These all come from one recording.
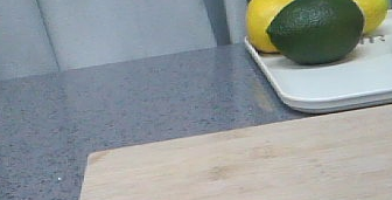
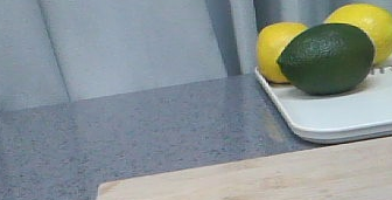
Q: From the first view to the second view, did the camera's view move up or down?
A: Up
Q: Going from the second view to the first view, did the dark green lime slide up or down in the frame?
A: Up
